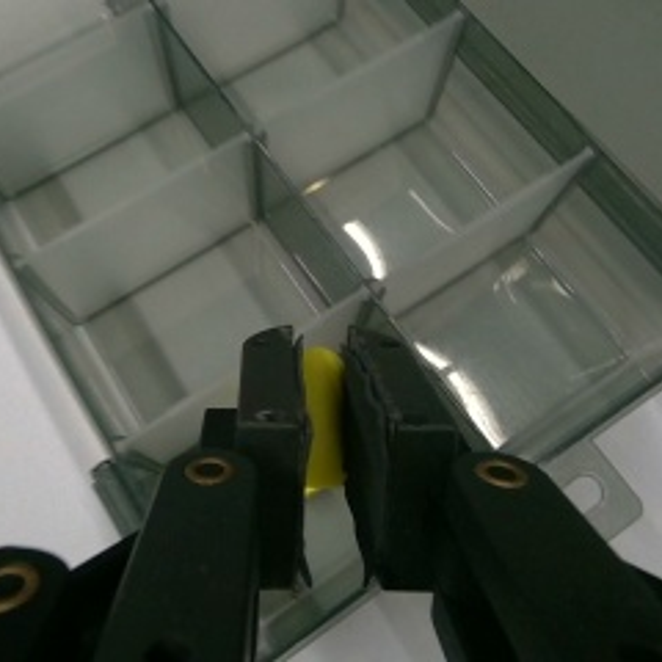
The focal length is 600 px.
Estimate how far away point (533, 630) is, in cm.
4.6
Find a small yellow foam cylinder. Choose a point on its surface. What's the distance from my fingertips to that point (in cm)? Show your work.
Where the fingertips would meet: pixel (305, 365), depth ≈ 11.2 cm
Small yellow foam cylinder: pixel (321, 362), depth ≈ 9.6 cm
Ahead = object depth - fingertip depth = 9.6 - 11.2 = -1.6 cm
Right of the fingertips ≈ 0.1 cm
Down from the fingertips ≈ -0.1 cm
Total distance = √(ahead² + right² + down²) = √((-1.6)² + 0.1² + (-0.1)²) = 1.6 cm
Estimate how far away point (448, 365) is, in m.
0.165
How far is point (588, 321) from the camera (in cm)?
16.6
